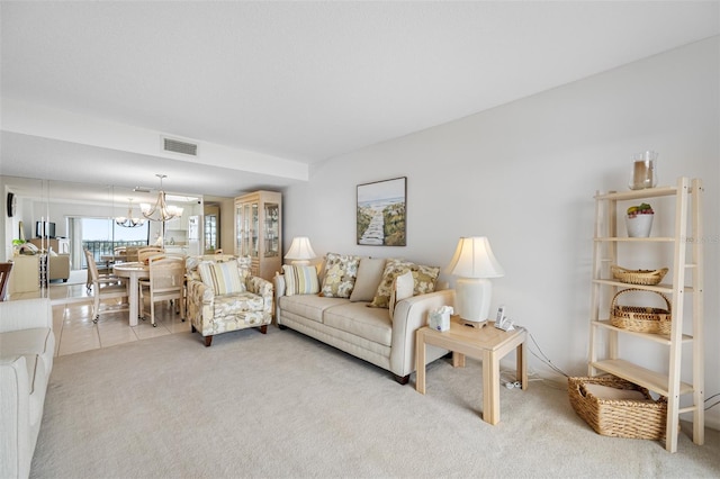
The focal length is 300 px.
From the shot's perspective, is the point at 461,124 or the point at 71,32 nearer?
the point at 71,32

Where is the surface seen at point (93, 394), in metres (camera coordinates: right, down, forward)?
(-1.93, 1.12, 2.17)

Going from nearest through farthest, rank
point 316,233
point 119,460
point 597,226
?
point 119,460, point 597,226, point 316,233

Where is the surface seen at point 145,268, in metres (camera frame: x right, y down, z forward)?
(-2.88, 0.39, 4.02)

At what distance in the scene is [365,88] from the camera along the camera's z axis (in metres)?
2.39

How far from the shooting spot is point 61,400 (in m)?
2.07

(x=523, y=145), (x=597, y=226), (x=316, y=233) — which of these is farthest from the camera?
(x=316, y=233)

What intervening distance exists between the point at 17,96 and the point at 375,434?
148 inches

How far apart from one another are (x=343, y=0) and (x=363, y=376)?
2.55m

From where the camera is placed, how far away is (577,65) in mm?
2090

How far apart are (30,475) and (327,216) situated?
12.0ft

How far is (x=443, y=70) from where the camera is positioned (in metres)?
2.13

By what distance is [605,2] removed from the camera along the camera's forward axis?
1531 mm

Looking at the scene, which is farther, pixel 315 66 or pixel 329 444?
pixel 315 66

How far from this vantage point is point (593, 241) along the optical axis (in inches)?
82.9

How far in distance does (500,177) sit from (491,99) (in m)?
0.67

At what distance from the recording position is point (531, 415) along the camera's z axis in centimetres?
195

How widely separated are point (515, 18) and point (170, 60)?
84.0 inches

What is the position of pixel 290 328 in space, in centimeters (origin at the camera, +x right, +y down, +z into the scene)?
(-85, 110, 369)

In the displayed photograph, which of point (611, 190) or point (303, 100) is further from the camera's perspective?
point (303, 100)

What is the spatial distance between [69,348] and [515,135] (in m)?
4.82

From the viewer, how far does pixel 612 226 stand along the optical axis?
6.88 feet

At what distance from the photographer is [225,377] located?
8.05 ft
